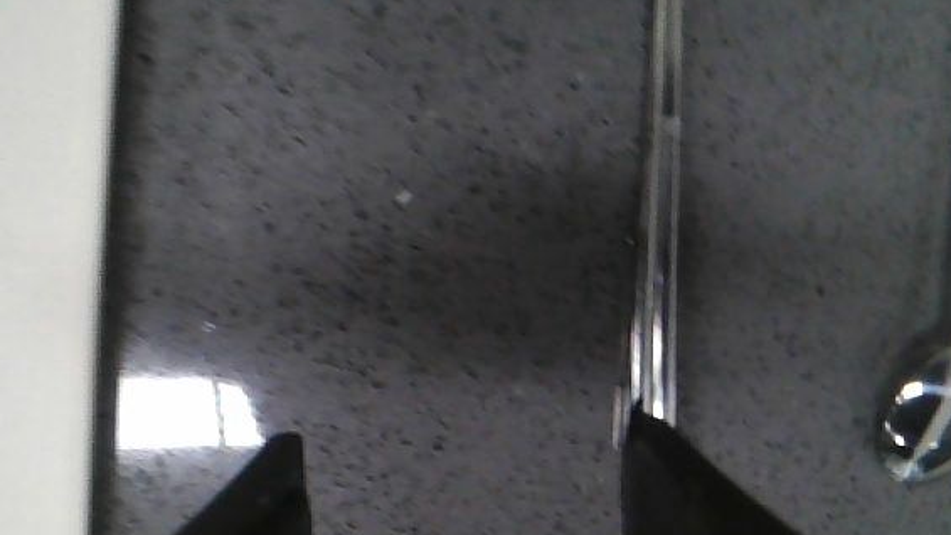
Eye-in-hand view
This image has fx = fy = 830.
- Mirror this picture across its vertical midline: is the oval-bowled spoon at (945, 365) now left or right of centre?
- Left
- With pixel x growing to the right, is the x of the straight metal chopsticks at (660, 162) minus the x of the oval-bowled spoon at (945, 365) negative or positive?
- Negative
